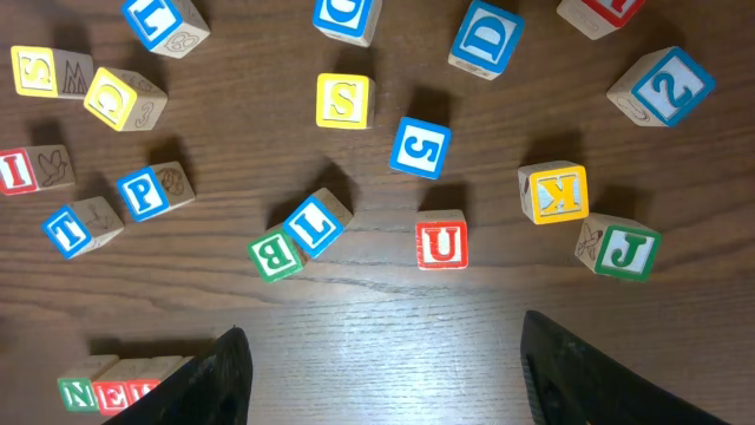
<question>With the green-edged cube at pixel [278, 259] as the fixed target, is the yellow-faced cube at pixel [345, 90] moved down or up in the image?</question>
<answer>down</answer>
<question>If the gripper moves 27 cm straight forward, do its fingertips overshoot the position level with the yellow-faced cube at pixel [345, 90]?</question>
<answer>yes</answer>
<question>Which horizontal direction in the frame should the gripper slide to line up with the yellow-faced cube at pixel [345, 90]?</question>
<answer>left</answer>
